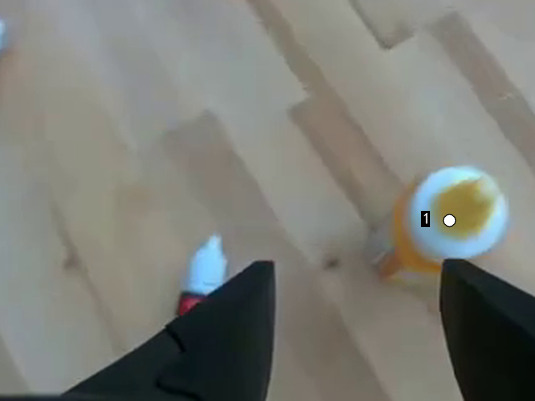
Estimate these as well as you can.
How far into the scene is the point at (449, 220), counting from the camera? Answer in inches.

I'd estimate 5.9 inches.

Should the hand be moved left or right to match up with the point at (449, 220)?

Hmm, right.

